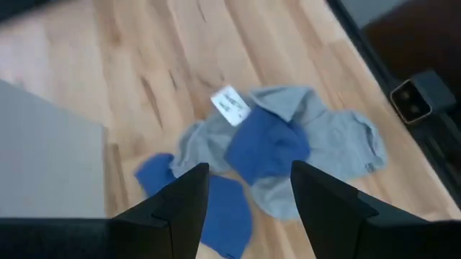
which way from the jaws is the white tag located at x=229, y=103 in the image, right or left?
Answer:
left
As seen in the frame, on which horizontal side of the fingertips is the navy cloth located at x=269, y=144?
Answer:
right
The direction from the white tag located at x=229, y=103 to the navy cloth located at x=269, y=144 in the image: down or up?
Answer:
down
